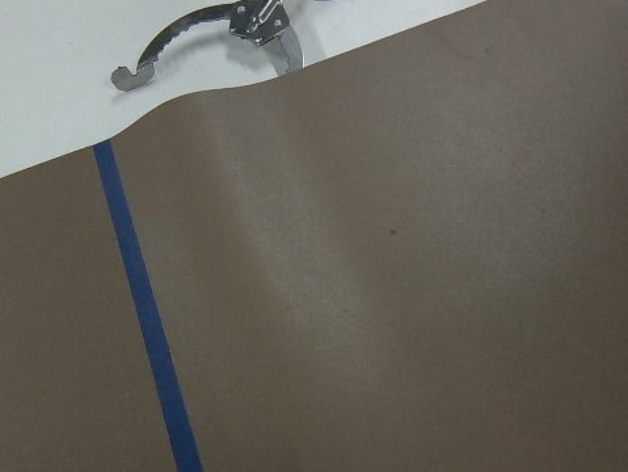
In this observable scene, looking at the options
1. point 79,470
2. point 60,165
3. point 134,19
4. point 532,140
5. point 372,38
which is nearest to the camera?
point 79,470

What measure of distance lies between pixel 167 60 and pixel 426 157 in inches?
11.10

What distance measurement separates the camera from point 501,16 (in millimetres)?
350

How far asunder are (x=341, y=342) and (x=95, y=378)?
0.111 meters

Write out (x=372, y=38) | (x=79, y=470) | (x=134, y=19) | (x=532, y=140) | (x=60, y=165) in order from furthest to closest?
(x=134, y=19) > (x=372, y=38) > (x=60, y=165) > (x=532, y=140) > (x=79, y=470)

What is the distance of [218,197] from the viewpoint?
12.17 inches

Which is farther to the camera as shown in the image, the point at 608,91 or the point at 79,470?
the point at 608,91

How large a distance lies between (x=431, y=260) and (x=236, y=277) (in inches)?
3.60

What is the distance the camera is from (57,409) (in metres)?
0.265

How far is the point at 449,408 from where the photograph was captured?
0.818ft

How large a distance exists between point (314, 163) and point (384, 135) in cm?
4.0

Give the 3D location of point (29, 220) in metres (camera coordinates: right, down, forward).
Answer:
(-0.148, -0.008, 0.315)

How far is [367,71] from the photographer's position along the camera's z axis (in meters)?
0.340

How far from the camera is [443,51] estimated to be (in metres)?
0.341

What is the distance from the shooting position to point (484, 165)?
304mm

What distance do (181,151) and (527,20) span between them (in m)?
0.206

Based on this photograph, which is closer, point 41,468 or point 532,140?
point 41,468

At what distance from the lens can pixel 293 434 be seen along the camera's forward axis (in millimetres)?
250

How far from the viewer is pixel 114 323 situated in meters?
0.282

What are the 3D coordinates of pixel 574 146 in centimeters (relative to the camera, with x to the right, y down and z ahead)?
(12.9, -4.4, 30.4)

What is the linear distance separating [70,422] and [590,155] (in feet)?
0.894

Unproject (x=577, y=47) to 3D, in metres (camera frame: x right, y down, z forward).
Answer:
(0.142, -0.102, 0.333)

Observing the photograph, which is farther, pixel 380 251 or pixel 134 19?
pixel 134 19
